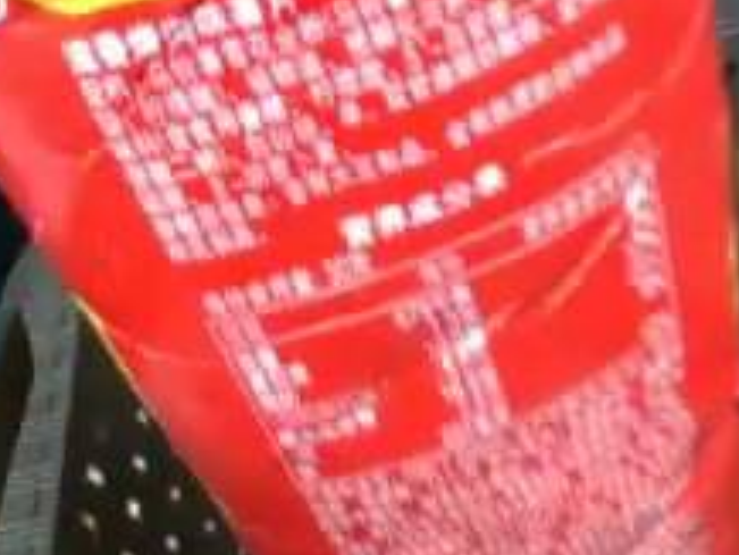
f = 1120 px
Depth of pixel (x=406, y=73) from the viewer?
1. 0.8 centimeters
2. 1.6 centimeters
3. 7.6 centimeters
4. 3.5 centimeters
3.
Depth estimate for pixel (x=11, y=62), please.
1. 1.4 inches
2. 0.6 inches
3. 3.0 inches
3.
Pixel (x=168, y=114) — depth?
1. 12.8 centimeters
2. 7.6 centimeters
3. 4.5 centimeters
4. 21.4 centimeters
2.
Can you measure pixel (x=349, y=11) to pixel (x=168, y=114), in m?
0.014 meters
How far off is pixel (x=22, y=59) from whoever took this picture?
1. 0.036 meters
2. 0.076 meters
2.
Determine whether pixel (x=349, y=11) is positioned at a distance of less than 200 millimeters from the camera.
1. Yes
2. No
1.
